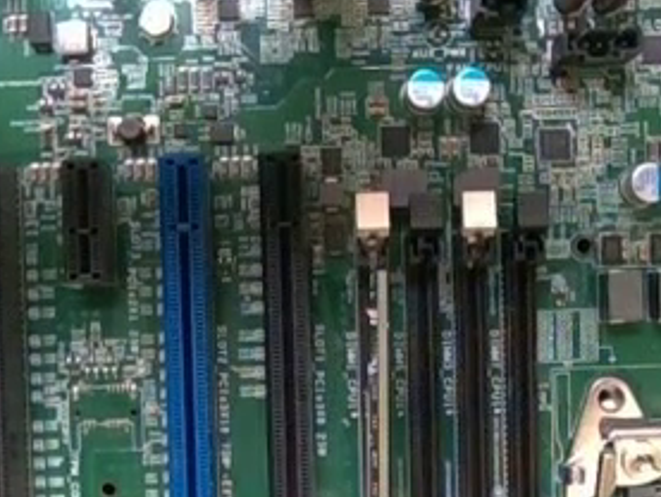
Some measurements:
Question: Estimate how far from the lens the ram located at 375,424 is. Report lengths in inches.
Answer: 7.8

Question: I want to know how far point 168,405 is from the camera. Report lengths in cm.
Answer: 19.3

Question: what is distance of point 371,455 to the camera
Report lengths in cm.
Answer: 19.8

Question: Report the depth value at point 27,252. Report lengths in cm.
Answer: 20.1

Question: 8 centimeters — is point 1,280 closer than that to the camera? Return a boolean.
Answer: False

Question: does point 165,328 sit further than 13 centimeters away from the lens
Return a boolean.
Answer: True

